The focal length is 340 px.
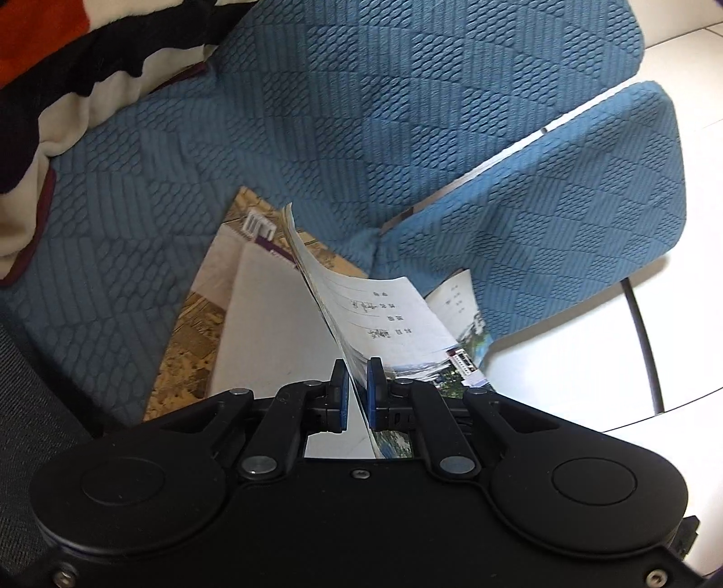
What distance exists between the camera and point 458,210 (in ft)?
1.45

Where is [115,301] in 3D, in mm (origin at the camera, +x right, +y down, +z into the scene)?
(-176, 12, 200)

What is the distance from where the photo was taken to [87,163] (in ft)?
0.67

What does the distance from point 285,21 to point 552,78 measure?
1.100 ft

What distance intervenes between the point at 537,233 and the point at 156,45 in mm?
549

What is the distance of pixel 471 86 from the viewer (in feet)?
1.16

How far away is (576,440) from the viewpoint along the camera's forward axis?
62 millimetres

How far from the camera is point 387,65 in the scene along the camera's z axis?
1.141ft

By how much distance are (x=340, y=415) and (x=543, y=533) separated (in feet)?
0.23

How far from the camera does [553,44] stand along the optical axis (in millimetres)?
290

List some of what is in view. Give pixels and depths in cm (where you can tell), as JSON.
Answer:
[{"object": "larger book", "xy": [271, 334], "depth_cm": 25.2}, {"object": "thin booklet", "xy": [388, 325]}]

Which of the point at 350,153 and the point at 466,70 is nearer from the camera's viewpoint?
the point at 466,70

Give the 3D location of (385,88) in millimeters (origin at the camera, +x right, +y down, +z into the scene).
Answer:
(31, -243, 371)

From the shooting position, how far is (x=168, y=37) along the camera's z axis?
0.727 feet

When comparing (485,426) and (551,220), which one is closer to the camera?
(485,426)

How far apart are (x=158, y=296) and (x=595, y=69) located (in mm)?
547

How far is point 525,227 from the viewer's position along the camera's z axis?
0.47 meters

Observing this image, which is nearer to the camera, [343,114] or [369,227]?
[343,114]
